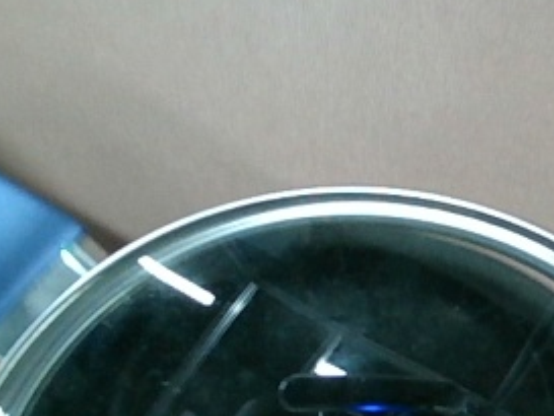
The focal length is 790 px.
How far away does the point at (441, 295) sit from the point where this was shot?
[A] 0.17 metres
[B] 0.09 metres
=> A
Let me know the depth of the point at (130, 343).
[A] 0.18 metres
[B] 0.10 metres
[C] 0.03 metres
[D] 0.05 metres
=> A
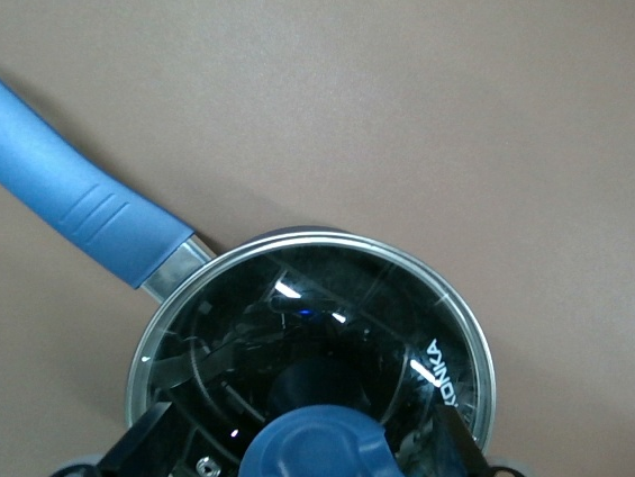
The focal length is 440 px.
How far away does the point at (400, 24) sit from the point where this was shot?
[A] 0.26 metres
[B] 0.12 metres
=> A
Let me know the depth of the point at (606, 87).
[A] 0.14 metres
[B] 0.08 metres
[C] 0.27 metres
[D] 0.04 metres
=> C
